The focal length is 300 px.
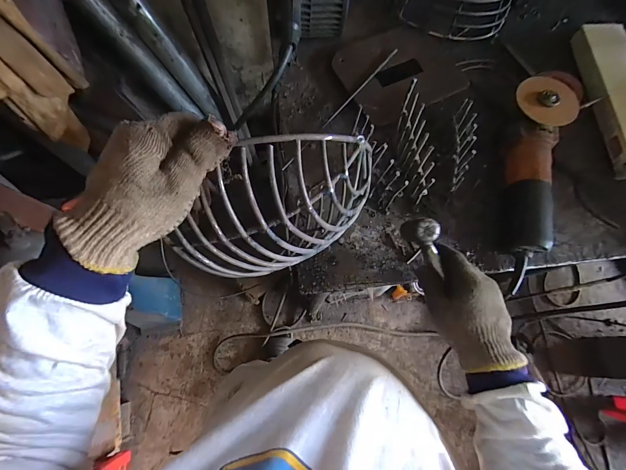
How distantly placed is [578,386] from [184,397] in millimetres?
1575

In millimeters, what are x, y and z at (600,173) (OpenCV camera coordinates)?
(498, -107, 527)

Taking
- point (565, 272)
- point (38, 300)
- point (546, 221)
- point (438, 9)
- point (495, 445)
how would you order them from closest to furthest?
point (38, 300) < point (495, 445) < point (546, 221) < point (438, 9) < point (565, 272)

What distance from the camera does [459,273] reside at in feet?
1.220

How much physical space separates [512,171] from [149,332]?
134.4 centimetres

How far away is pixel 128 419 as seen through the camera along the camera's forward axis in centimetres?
113.8

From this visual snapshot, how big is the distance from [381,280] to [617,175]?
1.476ft

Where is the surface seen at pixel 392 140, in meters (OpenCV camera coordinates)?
(0.143, -0.170, 0.548)

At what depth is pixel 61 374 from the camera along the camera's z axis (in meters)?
0.229

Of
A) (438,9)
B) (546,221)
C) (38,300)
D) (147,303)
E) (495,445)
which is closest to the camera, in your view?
(38,300)

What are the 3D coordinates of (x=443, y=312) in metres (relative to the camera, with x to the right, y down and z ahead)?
(0.157, 0.093, 0.366)

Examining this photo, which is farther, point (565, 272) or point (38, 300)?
point (565, 272)

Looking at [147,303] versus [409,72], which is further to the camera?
[147,303]

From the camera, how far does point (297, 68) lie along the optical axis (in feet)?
1.906

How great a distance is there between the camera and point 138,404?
1163mm

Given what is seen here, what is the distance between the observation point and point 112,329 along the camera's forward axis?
0.266 meters

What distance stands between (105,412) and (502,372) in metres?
1.213

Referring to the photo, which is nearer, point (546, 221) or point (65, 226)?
point (65, 226)

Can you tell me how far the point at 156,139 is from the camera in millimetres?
219

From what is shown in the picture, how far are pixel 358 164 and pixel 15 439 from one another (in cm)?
33.6

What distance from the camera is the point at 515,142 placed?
489 mm

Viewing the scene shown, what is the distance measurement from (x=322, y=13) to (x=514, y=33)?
42.4 centimetres

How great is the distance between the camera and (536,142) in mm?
469
